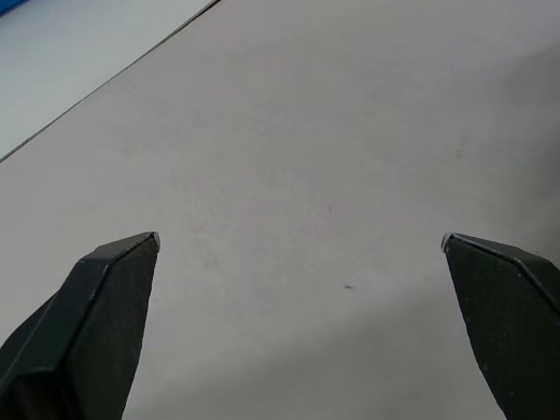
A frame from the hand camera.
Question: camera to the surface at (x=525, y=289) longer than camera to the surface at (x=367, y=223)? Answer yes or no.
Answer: no

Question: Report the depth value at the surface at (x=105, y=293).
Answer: approx. 7 centimeters

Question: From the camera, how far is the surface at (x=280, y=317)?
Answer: approx. 14 centimeters

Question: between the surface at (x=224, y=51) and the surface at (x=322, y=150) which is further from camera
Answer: the surface at (x=224, y=51)

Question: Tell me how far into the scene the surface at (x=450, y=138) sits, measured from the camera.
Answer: approx. 18 centimeters

